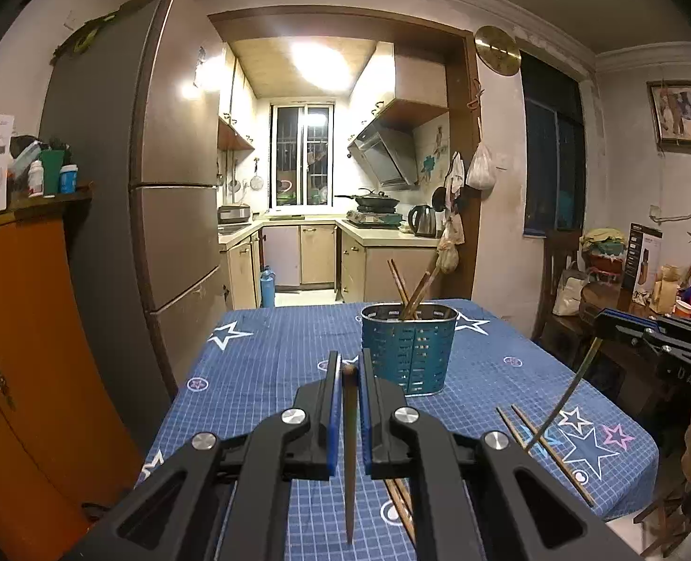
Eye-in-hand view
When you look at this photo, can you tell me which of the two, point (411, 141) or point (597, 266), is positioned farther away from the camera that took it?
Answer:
Point (411, 141)
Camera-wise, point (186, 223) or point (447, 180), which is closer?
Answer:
Point (186, 223)
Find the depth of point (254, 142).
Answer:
3.05 metres
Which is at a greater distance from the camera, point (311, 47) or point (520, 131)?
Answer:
Point (311, 47)
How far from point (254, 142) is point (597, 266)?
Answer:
3.63 metres
